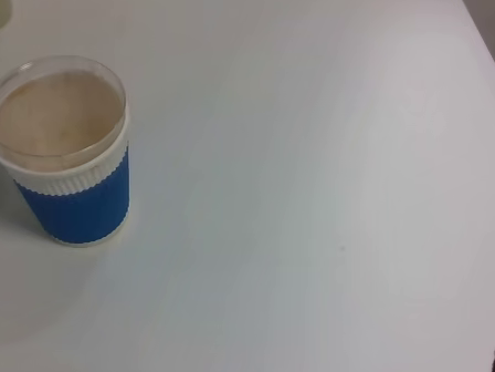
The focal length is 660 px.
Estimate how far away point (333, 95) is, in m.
0.475
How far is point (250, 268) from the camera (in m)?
0.388
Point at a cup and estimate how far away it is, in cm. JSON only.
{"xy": [76, 192], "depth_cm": 34.4}
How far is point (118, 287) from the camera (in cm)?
38.2
